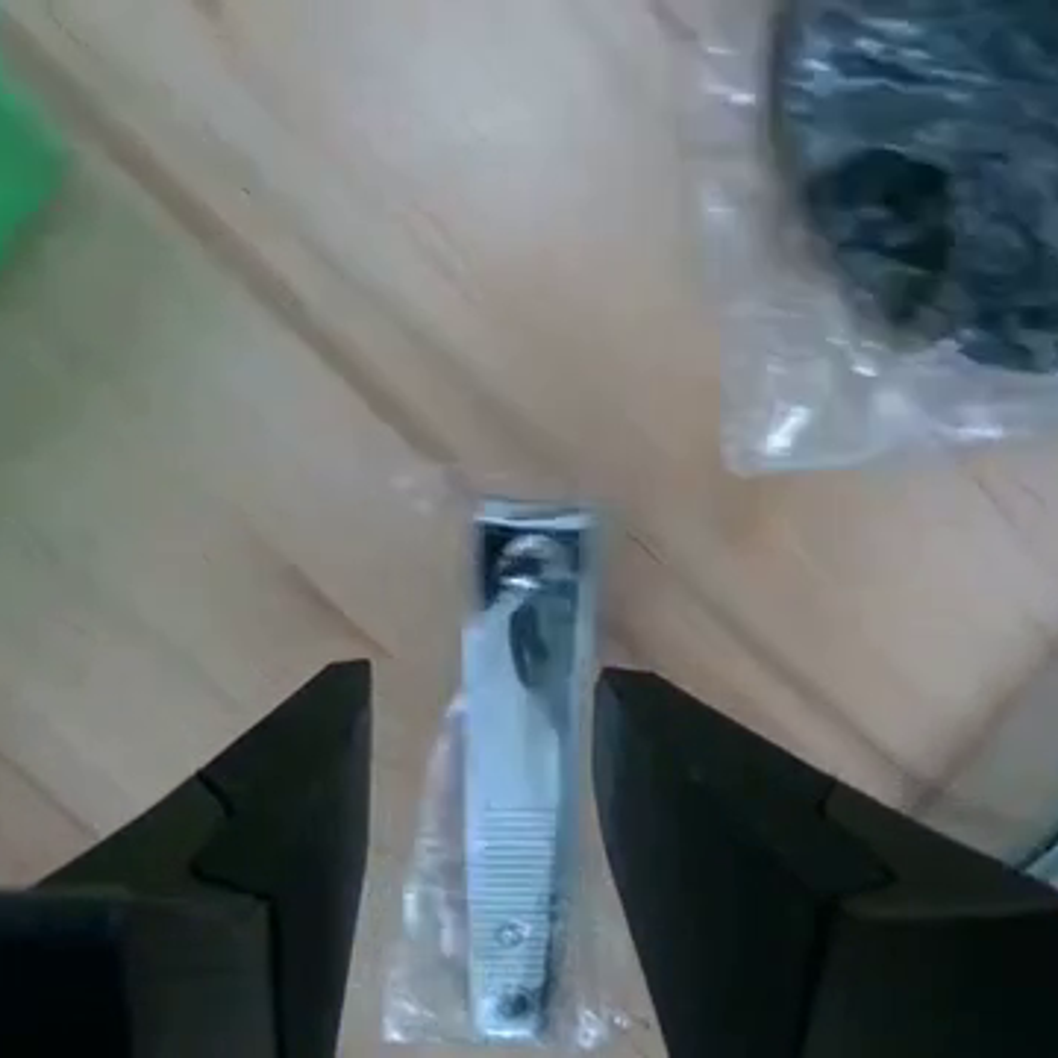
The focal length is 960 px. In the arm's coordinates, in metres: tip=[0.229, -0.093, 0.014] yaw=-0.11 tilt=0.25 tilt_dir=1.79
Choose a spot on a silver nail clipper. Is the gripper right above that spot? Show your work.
Silver nail clipper: at (512, 771)
Spot straight below the gripper: (480, 653)
Error right in the picture ≈ 0.005 m
Error up in the picture ≈ -0.017 m
Picture right, in the arm's axes = (cos(yaw), sin(yaw)) = (cos(-0.11), sin(-0.11)) = (0.994, -0.110)
Picture up, in the arm's axes = (-sin(yaw), cos(yaw)) = (0.110, 0.994)
Move = error right × picture right + error up × picture up = 0.005 × (0.994, -0.110) + (-0.017) × (0.110, 0.994) = (0.003, -0.017) m
Target = tip + move = (0.229, -0.093) + (0.003, -0.017) = (0.232, -0.110) m
Distance to move = √(0.003² + (-0.017)²) = 0.017 m
Lined up (within 0.02 m)? 0.017 < 0.02, so yes
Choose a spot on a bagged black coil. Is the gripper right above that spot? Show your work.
Bagged black coil: at (1027, 163)
Spot straight below the gripper: (480, 653)
Error right in the picture ≈ 0.066 m
Error up in the picture ≈ 0.063 m
Picture right, in the arm's axes = (cos(yaw), sin(yaw)) = (cos(-0.11), sin(-0.11)) = (0.994, -0.110)
Picture up, in the arm's axes = (-sin(yaw), cos(yaw)) = (0.110, 0.994)
Move = error right × picture right + error up × picture up = 0.066 × (0.994, -0.110) + 0.063 × (0.110, 0.994) = (0.073, 0.055) m
Target = tip + move = (0.229, -0.093) + (0.073, 0.055) = (0.302, -0.038) m
Distance to move = √(0.073² + 0.055²) = 0.091 m
Lined up (within 0.02 m)? 0.091 ≥ 0.02, so no
